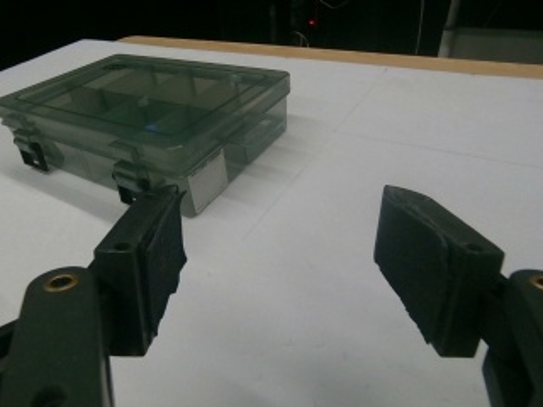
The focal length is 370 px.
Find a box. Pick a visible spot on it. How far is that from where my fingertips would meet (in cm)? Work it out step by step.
Where the fingertips would meet: at (279, 224), depth ≈ 11.2 cm
Box: at (156, 141), depth ≈ 20.5 cm
Forward = object depth - fingertip depth = 20.5 - 11.2 = 9.3 cm
Right of the fingertips ≈ -6.1 cm
Down from the fingertips ≈ -4.1 cm
Straight-line distance = sqrt(forward^2 + right^2 + down^2) = sqrt(9.3^2 + (-6.1)^2 + (-4.1)^2) = 11.9 cm
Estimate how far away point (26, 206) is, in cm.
25.7
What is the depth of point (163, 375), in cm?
15.2
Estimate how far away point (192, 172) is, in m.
0.210
